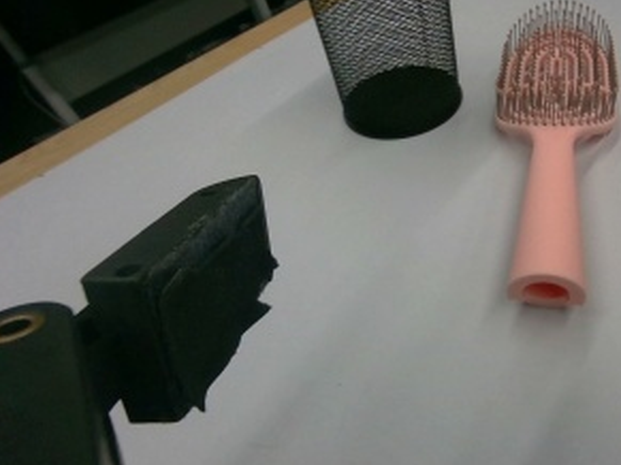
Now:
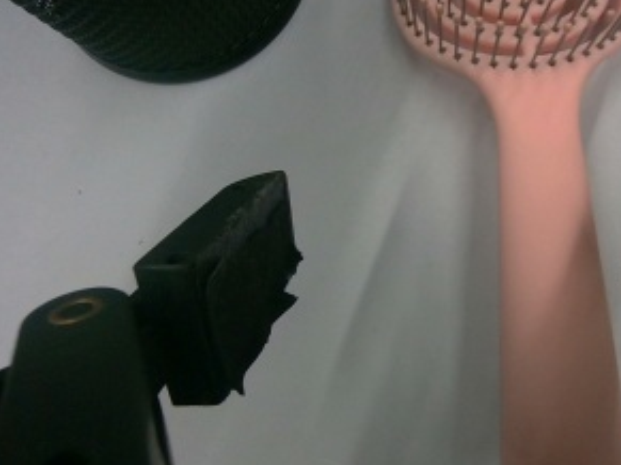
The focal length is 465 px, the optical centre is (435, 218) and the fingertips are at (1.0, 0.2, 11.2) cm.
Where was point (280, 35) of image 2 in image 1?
[436, 129]
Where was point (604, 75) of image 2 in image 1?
[597, 151]
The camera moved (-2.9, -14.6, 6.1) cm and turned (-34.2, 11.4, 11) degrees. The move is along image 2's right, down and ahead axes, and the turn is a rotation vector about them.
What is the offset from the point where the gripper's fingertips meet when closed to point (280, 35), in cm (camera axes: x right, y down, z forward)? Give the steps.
In image 1: (436, 129)
Lens distortion: small
Without the rotation = (436, 129) rotated by (34.2, -11.4, -11) degrees = (261, -242)
Shift in y = -242 - 35 = -277 px
Pixels from centre = -242 - 218 = -460 px
Depth = (focal length × move down - pixels from centre × move ahead) / shift = (465 × (-14.6) - (-460) × 6.1) / (-277) = (-6789 - (-2806)) / (-277) = -3983 / (-277) = 14.4 cm
Right of the camera = (x - centre x) × depth / focal length = (280 - 435) × 14.4 / 465 = -4.8 cm
Down from the camera = (y - centre y) × depth / focal length = (35 - 218) × 14.4 / 465 = -5.7 cm
From the fingertips = (right, down, depth) - fingertips = (-4.8, -5.7, 14.4) - (1.0, 0.2, 11.2) = (-5.8, -5.9, 3.2) cm
Between the fingers? no
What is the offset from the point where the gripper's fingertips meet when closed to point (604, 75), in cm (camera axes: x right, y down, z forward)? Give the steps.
In image 1: (597, 151)
Lens distortion: small
Without the rotation = (597, 151) rotated by (34.2, -11.4, -11) degrees = (482, -225)
Shift in y = -225 - 75 = -300 px
Pixels from centre = -225 - 218 = -443 px
Depth = (focal length × move down - pixels from centre × move ahead) / shift = (465 × (-14.6) - (-443) × 6.1) / (-300) = (-6789 - (-2702.3)) / (-300) = -4086.7 / (-300) = 13.6 cm
Right of the camera = (x - centre x) × depth / focal length = (604 - 435) × 13.6 / 465 = 4.9 cm
Down from the camera = (y - centre y) × depth / focal length = (75 - 218) × 13.6 / 465 = -4.2 cm
From the fingertips = (right, down, depth) - fingertips = (4.9, -4.2, 13.6) - (1.0, 0.2, 11.2) = (3.9, -4.4, 2.4) cm
Between the fingers? no
